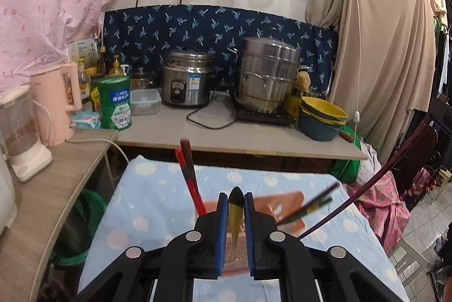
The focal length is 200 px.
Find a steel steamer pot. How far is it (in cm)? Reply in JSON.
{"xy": [269, 62], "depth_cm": 73.8}
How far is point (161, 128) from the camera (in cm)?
69.4
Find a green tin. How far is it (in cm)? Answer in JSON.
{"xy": [113, 88], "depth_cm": 54.0}
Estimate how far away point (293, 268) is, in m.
0.06
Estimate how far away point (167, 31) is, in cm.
92.2
